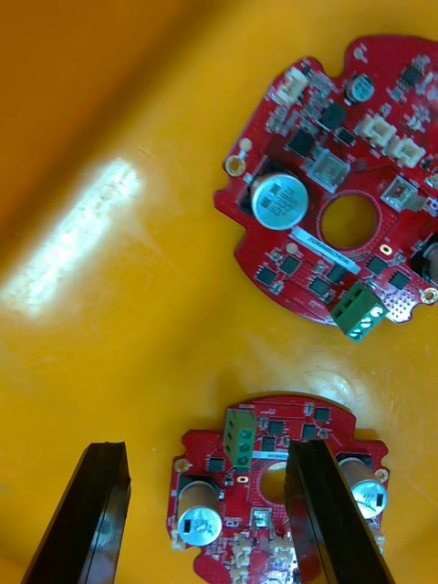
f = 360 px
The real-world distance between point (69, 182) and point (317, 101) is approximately 0.081 m.
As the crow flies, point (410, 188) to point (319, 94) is 0.041 m.
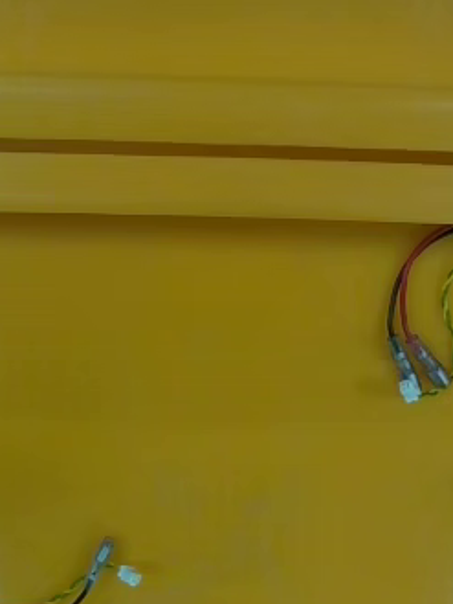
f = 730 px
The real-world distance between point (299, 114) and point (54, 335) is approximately 0.128 m.
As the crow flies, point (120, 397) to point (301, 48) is 0.137 m.
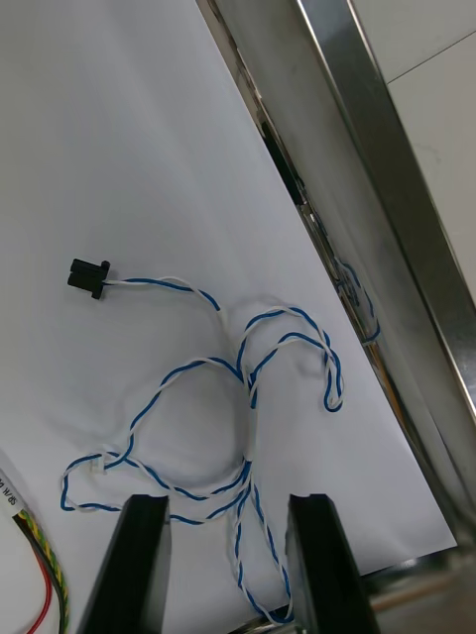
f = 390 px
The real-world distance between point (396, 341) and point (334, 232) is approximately 0.038 m.
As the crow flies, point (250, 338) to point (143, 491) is 0.068 m.
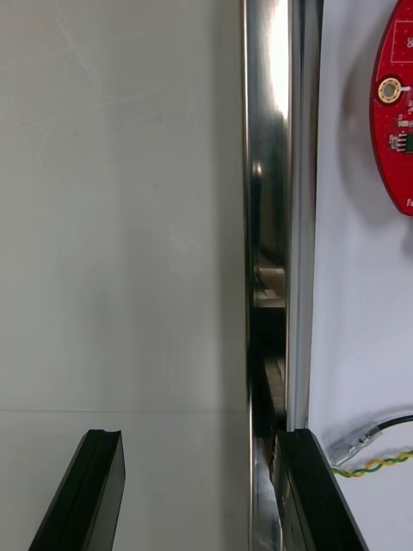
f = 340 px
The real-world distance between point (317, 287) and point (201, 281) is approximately 0.040 m.
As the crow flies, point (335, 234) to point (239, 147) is 0.042 m.
